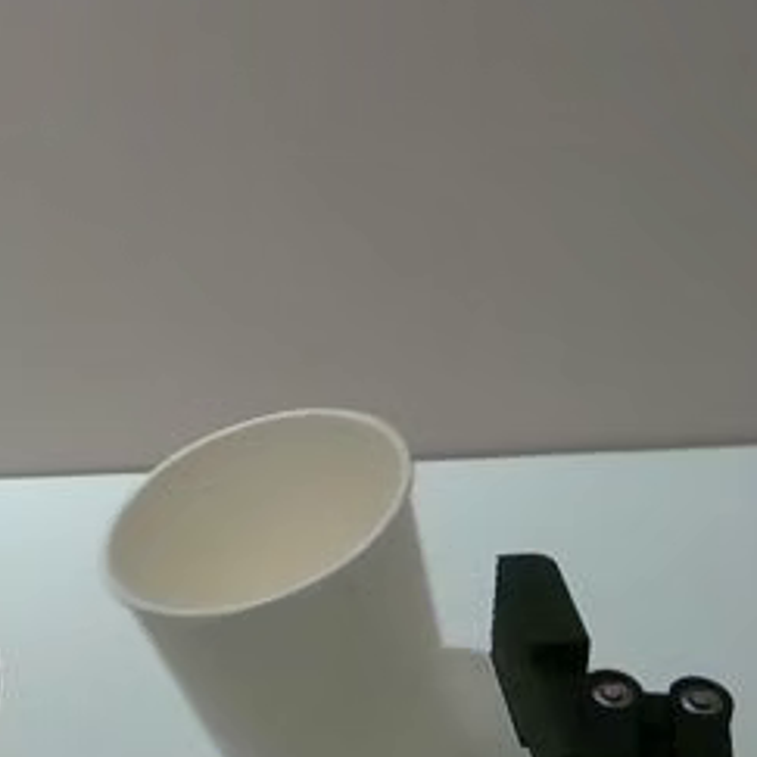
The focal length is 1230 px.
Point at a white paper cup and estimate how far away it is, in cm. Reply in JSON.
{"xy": [266, 552], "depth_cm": 37.5}
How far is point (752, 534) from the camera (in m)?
0.417
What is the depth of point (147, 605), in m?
0.306
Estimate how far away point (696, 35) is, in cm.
38.9
